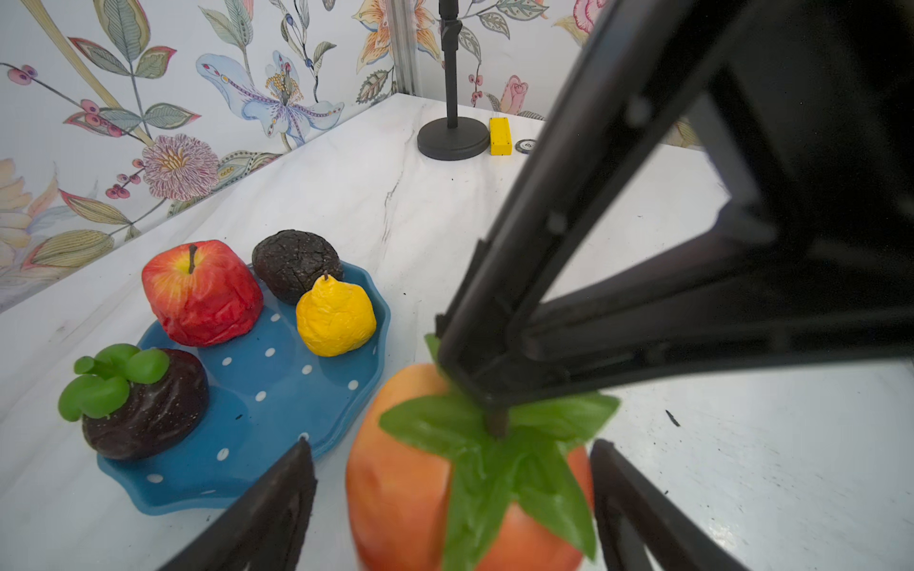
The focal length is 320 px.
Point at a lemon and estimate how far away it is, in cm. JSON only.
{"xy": [334, 312], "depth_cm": 21.9}
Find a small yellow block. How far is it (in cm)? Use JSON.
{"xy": [500, 129], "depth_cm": 48.7}
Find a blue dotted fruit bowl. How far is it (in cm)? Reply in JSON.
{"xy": [283, 395], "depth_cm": 23.1}
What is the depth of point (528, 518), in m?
0.061
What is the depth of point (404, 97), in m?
0.639
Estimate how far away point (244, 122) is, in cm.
47.6
